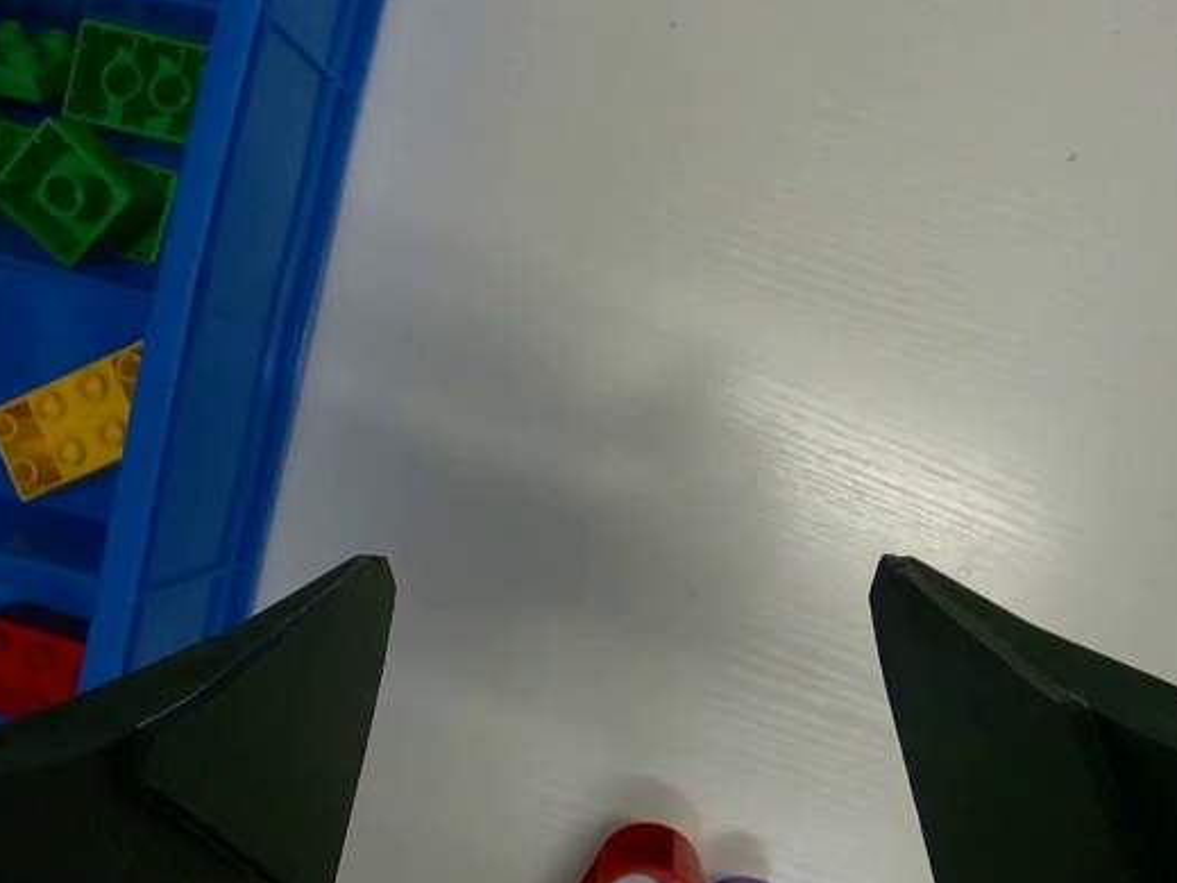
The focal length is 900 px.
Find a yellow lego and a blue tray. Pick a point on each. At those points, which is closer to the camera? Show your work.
Yellow lego: at (64, 432), depth ≈ 28.8 cm
Blue tray: at (148, 548), depth ≈ 23.1 cm
Compare the depths: 23.1 < 28.8
Closer to the camera: blue tray
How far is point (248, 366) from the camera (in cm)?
27.9
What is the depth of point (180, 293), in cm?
22.5
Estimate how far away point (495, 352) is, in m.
0.307
